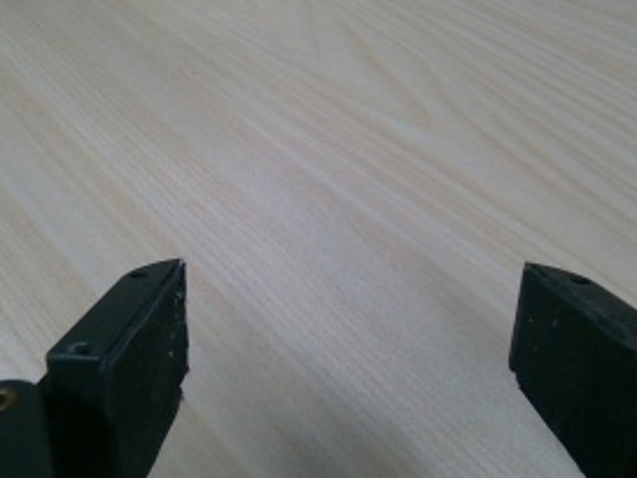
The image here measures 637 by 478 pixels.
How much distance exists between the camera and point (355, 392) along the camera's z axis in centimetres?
14.0

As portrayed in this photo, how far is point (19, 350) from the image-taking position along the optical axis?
139 millimetres

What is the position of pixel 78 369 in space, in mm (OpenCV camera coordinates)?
(-31, 17, 65)

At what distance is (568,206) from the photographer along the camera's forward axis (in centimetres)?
17.9

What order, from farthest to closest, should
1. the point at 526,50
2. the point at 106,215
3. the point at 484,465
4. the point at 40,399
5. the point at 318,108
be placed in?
the point at 526,50 → the point at 318,108 → the point at 106,215 → the point at 484,465 → the point at 40,399

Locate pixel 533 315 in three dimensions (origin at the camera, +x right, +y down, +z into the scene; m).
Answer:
(0.039, 0.014, 0.093)

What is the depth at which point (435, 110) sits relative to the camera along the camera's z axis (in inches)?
7.78

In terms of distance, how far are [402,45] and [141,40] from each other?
0.108 metres

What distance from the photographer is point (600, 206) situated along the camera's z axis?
0.589 feet

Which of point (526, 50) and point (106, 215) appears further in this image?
point (526, 50)

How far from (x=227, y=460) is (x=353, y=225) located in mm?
82

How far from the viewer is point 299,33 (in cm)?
21.6

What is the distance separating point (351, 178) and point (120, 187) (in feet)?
0.259

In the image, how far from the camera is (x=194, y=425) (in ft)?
0.434

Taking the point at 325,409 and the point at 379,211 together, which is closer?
the point at 325,409

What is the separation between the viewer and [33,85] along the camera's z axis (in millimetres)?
190

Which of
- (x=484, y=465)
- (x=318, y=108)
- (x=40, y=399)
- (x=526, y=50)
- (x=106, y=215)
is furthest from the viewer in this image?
(x=526, y=50)

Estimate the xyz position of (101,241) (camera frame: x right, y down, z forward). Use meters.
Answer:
(-0.069, 0.001, 0.158)

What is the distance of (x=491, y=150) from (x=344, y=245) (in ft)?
0.229

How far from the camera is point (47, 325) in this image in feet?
0.470

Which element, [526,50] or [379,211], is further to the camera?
[526,50]

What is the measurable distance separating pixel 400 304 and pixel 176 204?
3.14 inches
